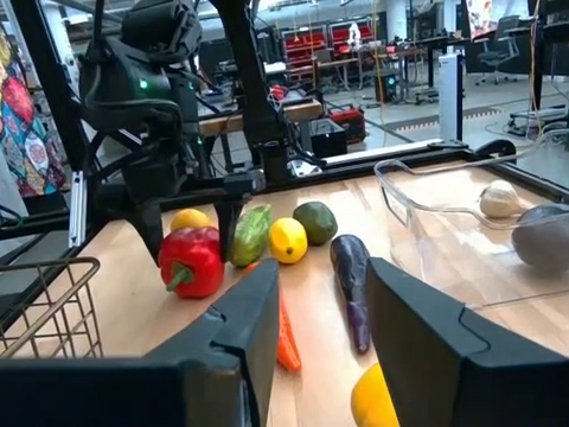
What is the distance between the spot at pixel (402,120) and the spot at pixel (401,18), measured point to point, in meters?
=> Straight line: 1.323 m.
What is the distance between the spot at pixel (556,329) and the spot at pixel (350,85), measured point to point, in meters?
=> Straight line: 4.923 m.
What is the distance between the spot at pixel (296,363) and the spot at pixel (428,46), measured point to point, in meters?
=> Straight line: 5.183 m.
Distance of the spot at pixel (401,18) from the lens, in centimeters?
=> That's 465.7 cm.
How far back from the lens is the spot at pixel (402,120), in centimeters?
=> 440.7 cm or so.
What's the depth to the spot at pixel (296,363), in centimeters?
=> The depth is 30.9 cm.
